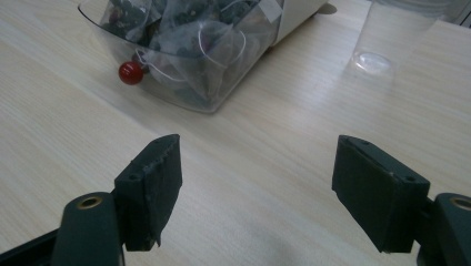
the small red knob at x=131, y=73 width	0.016 metres.
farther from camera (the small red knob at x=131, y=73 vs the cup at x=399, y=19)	The cup.
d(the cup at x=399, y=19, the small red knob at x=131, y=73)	0.227 metres.
